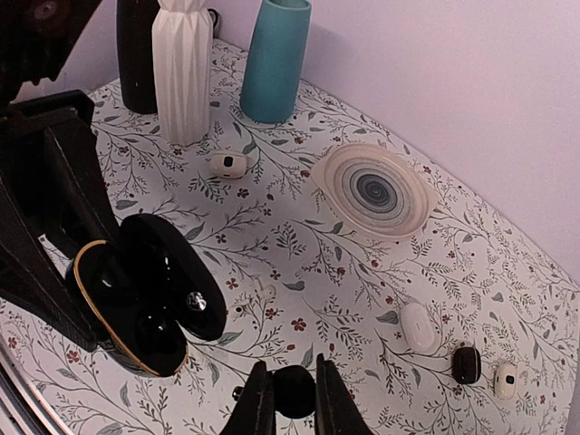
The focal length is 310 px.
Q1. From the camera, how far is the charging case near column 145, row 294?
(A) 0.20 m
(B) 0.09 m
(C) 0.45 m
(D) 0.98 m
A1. B

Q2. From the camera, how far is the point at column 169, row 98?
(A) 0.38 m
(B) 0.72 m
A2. A

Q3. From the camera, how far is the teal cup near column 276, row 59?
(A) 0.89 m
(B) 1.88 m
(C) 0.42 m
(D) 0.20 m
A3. C

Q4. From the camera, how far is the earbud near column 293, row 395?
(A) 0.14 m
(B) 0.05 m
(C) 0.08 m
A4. C

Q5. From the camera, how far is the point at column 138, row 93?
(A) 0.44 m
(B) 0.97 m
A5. A

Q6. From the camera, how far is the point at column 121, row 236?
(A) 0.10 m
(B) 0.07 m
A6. A

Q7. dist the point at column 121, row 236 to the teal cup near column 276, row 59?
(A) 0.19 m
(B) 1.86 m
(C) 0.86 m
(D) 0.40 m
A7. D

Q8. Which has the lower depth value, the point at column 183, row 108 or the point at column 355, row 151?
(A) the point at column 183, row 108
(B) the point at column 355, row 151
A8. A

